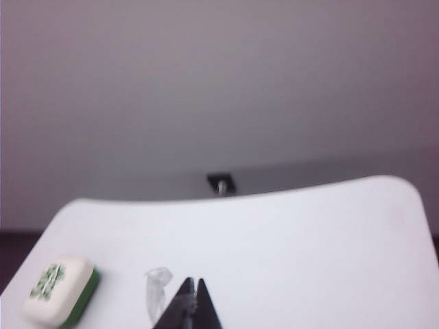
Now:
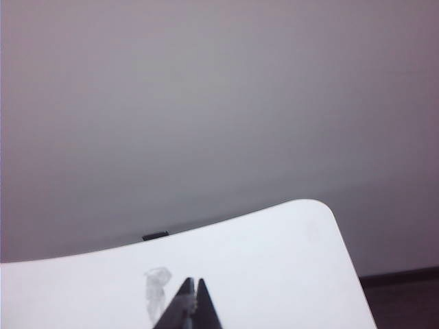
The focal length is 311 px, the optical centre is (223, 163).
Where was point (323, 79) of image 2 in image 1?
[427, 26]
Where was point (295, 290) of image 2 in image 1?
[372, 278]
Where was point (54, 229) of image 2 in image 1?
[127, 161]
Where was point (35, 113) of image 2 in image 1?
[107, 54]
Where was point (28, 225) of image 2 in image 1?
[104, 155]
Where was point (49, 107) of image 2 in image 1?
[120, 48]
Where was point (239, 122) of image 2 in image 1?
[317, 71]
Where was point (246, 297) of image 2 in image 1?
[320, 275]
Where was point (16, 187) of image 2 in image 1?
[92, 122]
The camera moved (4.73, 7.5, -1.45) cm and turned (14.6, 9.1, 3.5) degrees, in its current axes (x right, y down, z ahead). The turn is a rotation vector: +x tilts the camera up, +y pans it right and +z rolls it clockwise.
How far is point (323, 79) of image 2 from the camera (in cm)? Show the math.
Match in image 1: (427, 26)
Lens distortion: small
With the camera's turn undone = (427, 26) rotated by (-14.6, -9.1, -3.5) degrees = (346, 111)
Shift in y = 111 - 79 = 32 px
Pixels from centre = 111 - 163 = -52 px
Depth = (focal length × move down - pixels from centre × move ahead) / shift = (311 × 7.5 - (-52) × (-1.45)) / 32 = (2332.5 - 75.4) / 32 = 2257.1 / 32 = 70.5 cm
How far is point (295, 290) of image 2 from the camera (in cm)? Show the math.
Match in image 1: (372, 278)
Lens distortion: small
With the camera's turn undone = (372, 278) rotated by (-14.6, -9.1, -3.5) degrees = (340, 359)
Shift in y = 359 - 290 = 69 px
Pixels from centre = 359 - 163 = 196 px
Depth = (focal length × move down - pixels from centre × move ahead) / shift = (311 × 7.5 - 196 × (-1.45)) / 69 = (2332.5 - (-284.2)) / 69 = 2616.7 / 69 = 37.9 cm
